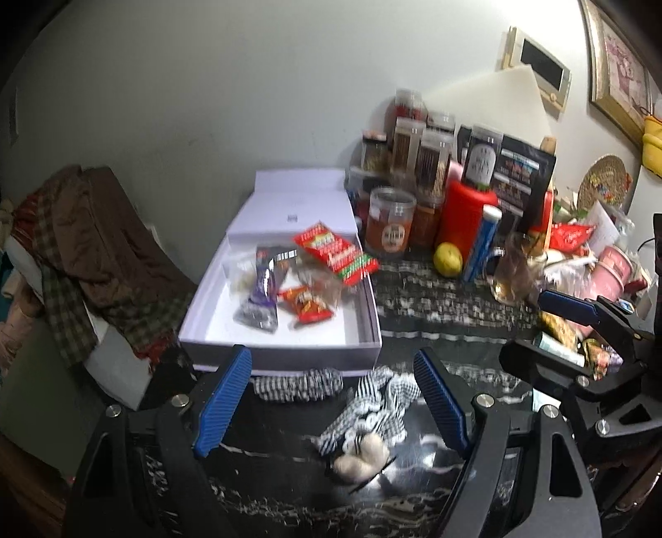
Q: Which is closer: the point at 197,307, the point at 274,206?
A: the point at 197,307
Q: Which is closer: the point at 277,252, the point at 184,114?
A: the point at 277,252
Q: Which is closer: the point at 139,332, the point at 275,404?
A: the point at 275,404
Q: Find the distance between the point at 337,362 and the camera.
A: approx. 0.265 meters
